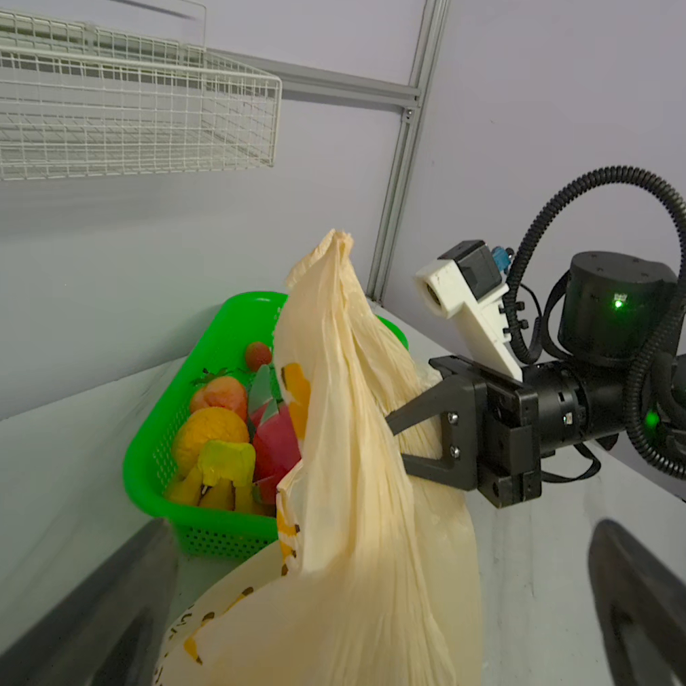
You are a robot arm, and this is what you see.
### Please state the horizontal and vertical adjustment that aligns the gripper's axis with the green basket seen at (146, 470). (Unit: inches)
8.3in left; 9.1in down

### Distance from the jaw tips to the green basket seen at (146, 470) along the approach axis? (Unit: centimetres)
23.6cm

